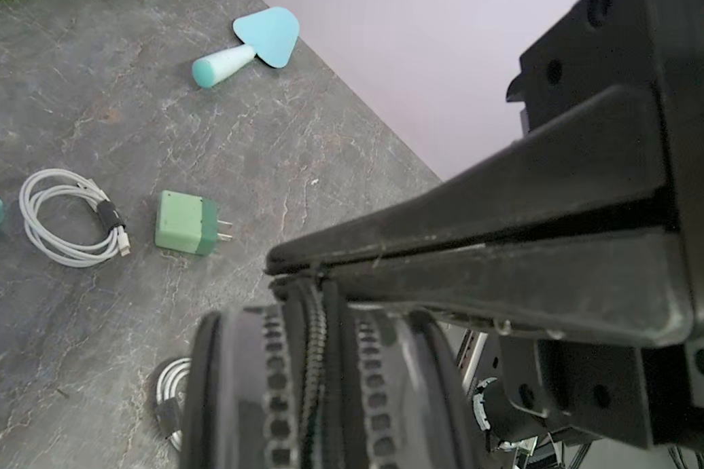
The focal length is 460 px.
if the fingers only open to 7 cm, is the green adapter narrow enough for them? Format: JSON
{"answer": true}
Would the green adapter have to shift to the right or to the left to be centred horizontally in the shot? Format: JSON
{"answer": "right"}
